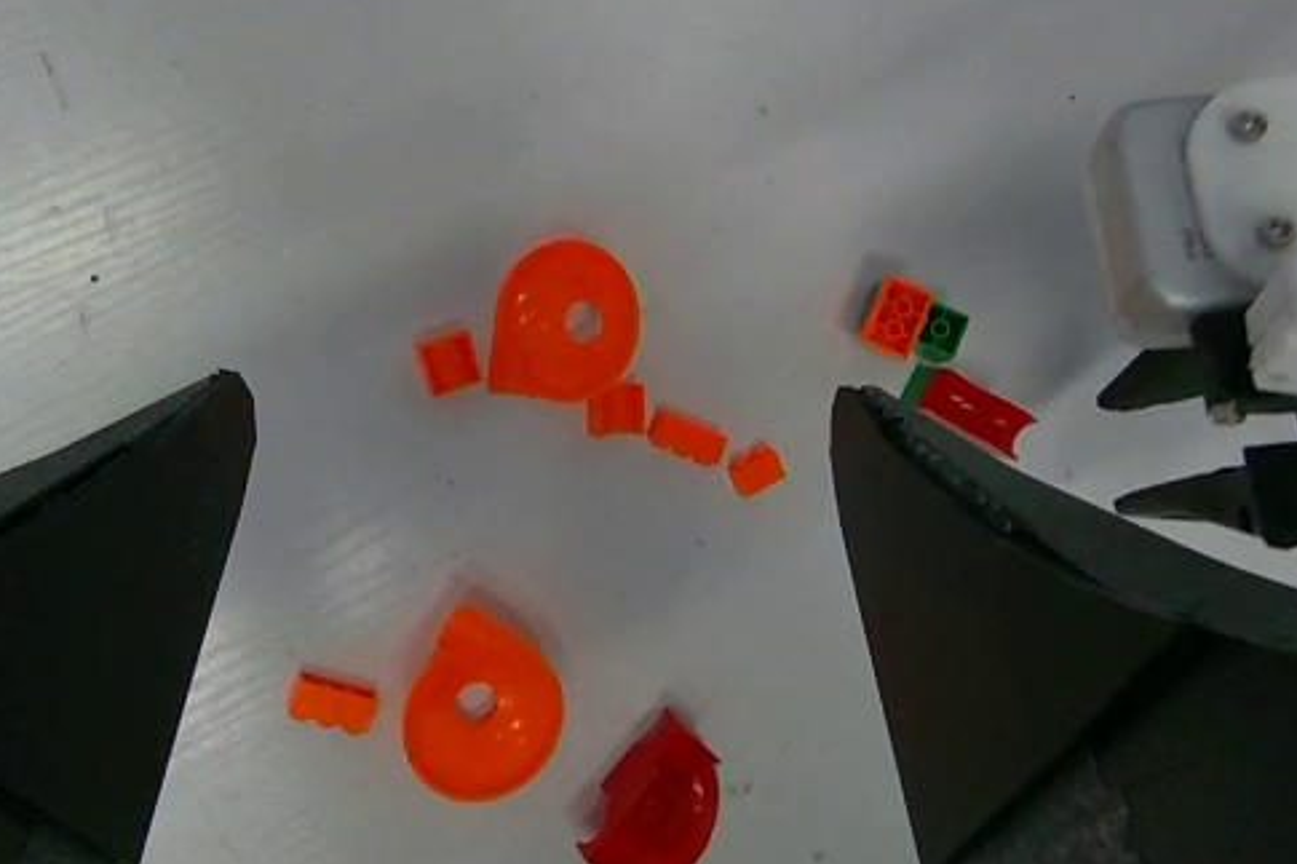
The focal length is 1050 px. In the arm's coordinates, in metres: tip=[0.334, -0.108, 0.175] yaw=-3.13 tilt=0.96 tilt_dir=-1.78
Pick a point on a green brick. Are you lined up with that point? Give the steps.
Green brick: at (942, 335)
Spot straight below the gripper: (394, 359)
Gap right in the image ≈ 0.181 m
Gap up in the image ≈ 0.008 m
Image right, in the arm's axes = (cos(yaw), sin(yaw)) = (cos(-3.13), sin(-3.13)) = (-1.000, -0.012)
Image up, in the arm's axes = (-sin(yaw), cos(yaw)) = (0.012, -1.000)
Move = gap right × image right + gap up × image up = 0.181 × (-1.000, -0.012) + 0.008 × (0.012, -1.000) = (-0.181, -0.010) m
New position = tip + move = (0.334, -0.108) + (-0.181, -0.010) = (0.153, -0.118) m
Length of the move = √((-0.181)² + (-0.010)²) = 0.181 m
Lined up (within 0.02 m)? 0.181 ≥ 0.02, so no
